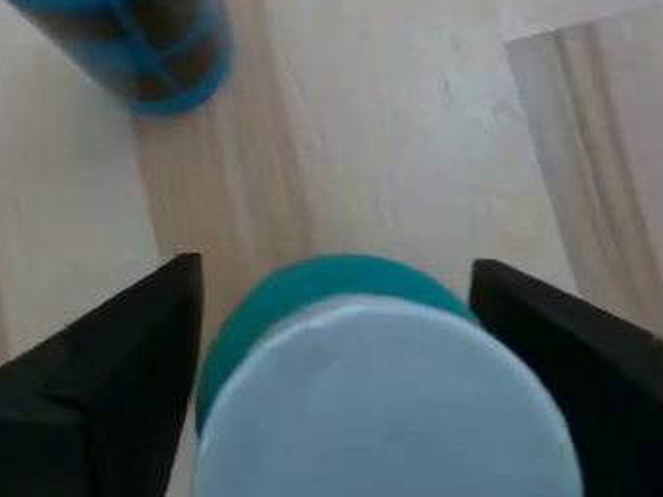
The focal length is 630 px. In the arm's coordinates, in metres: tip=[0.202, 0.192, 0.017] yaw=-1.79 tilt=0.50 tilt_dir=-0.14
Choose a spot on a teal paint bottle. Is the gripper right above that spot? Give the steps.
Teal paint bottle: pixel (381, 385)
Spot straight below the gripper: (341, 283)
Offset right in the picture ≈ 0.001 m
Offset up in the picture ≈ -0.007 m
Picture right, in the arm's axes = (cos(yaw), sin(yaw)) = (cos(-1.79), sin(-1.79)) = (-0.217, -0.976)
Picture up, in the arm's axes = (-sin(yaw), cos(yaw)) = (0.976, -0.217)
Move = offset right · picture right + offset up · picture up = 0.001 · (-0.217, -0.976) + (-0.007) · (0.976, -0.217) = (-0.007, 0.001) m
New position = tip + move = (0.202, 0.192) + (-0.007, 0.001) = (0.195, 0.193) m
Distance to move = √((-0.007)² + 0.001²) = 0.007 m
Lined up (within 0.02 m)? 0.007 < 0.02, so yes
